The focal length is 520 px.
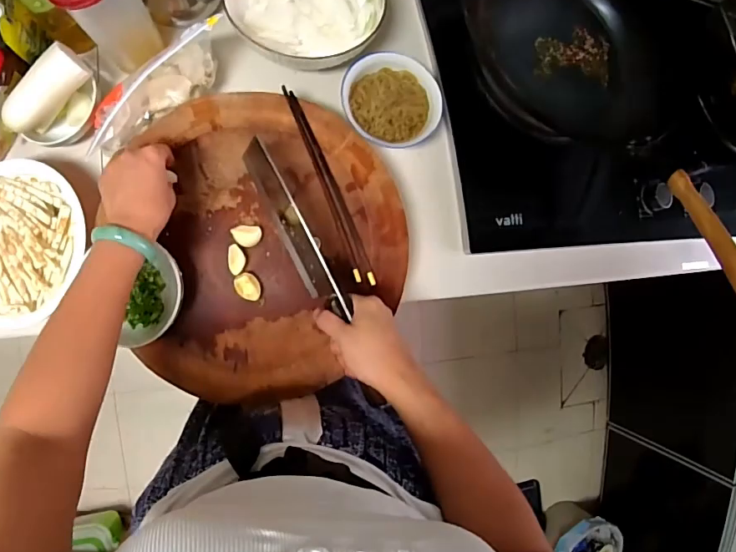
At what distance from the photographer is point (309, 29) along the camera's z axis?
0.628 meters

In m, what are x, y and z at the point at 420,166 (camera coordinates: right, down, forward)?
(0.074, -0.144, 0.675)

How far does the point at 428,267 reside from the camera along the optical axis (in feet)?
2.248

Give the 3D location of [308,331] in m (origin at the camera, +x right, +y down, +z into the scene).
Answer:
(-0.068, 0.063, 0.584)

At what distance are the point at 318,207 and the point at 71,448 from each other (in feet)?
1.240

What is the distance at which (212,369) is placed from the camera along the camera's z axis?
56.6cm

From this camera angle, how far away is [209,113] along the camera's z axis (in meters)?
0.574

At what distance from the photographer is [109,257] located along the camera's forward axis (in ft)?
1.332

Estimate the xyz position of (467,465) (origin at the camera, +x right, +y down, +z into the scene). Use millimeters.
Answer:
(93, 159, 421)

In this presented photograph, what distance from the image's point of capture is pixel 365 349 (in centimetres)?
47.6

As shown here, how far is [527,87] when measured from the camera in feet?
2.036

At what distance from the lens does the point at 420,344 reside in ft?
5.023

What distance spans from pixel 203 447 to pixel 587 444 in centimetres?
153.3

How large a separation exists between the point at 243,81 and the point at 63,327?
0.434 m

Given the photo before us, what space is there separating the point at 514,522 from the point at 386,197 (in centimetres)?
37.9

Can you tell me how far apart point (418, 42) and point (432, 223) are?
10.29 inches

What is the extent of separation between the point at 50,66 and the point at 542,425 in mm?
1640

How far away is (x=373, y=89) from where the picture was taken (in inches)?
24.24
